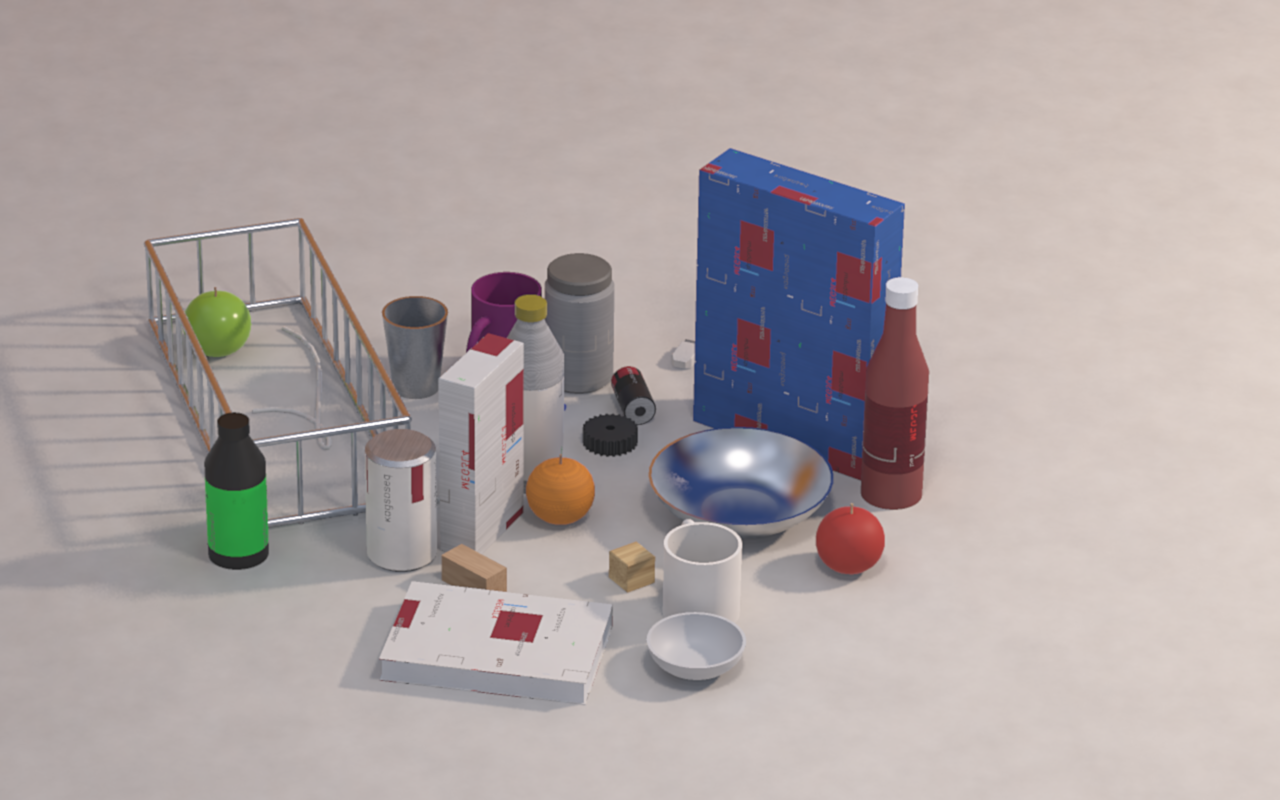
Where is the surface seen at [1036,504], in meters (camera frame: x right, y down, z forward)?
(0.382, 0.101, 4.143)

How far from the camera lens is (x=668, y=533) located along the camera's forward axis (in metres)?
3.949

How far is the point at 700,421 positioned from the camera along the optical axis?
4260 millimetres

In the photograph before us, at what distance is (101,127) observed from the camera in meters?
4.790

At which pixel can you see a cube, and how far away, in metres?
[631,567], 3.987 metres

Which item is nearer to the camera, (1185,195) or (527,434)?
(527,434)

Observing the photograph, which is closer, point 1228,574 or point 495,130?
point 1228,574

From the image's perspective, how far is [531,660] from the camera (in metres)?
3.861

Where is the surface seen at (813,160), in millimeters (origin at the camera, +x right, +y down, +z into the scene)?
(192, -265, 4746)

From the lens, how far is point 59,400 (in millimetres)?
4283

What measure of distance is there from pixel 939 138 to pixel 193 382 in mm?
989

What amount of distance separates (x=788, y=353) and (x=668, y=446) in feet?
0.484

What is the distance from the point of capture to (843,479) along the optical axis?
164.44 inches

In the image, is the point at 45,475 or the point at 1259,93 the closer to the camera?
the point at 45,475

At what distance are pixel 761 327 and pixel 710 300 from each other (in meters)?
0.060

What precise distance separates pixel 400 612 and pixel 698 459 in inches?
15.30

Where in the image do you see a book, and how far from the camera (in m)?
(497, 643), 3.883 m

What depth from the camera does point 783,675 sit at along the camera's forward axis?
3888 millimetres

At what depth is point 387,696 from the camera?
3.851 meters
